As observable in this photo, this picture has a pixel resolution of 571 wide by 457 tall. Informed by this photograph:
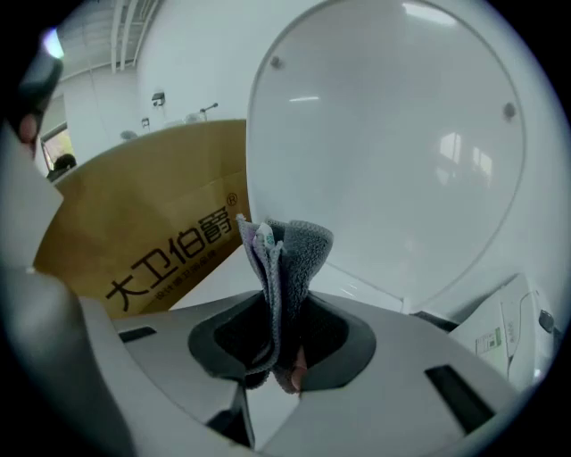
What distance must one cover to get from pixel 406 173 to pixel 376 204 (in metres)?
0.05

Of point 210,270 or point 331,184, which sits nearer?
point 331,184

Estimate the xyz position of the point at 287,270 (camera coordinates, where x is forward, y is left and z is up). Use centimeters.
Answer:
(9.0, -0.2, -3.1)

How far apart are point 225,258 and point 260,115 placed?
0.36 metres

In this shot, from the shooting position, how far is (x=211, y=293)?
19.9cm

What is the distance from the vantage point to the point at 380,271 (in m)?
0.17

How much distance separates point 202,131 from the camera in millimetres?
196

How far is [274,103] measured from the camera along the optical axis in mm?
141

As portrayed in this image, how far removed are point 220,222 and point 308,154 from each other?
0.27 metres

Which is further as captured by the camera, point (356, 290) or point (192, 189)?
point (192, 189)

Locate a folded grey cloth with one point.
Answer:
(291, 254)

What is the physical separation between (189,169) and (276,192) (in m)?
0.17

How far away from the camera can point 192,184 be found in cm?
23.0

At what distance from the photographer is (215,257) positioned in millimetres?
343

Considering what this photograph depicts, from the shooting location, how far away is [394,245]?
0.476 feet

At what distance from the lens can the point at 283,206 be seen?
0.21 metres

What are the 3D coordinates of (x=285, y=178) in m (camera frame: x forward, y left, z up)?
(0.191, 0.001, 0.070)

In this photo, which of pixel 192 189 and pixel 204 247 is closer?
pixel 192 189
